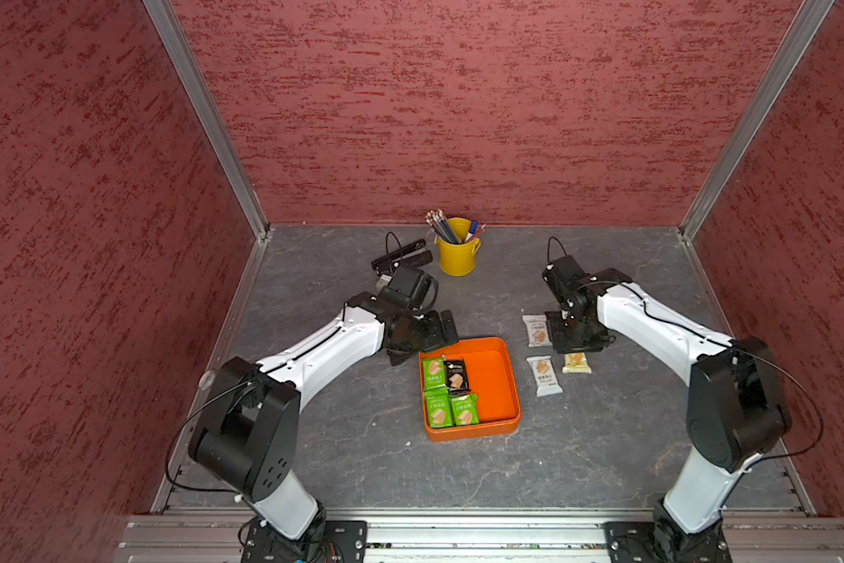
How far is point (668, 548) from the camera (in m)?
0.659
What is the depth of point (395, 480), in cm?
82.5
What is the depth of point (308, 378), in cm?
49.9
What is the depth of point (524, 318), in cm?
104.4
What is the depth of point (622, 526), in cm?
77.2
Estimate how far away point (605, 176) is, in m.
1.146
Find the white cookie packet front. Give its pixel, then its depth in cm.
(542, 372), 94.8 cm
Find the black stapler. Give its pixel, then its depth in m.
(415, 254), 1.146 m
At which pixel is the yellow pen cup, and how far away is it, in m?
(456, 259), 1.106 m
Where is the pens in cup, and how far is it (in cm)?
(438, 222), 101.8 cm
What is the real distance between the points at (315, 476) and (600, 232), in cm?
91.8
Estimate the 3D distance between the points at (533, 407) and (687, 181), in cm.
72.0
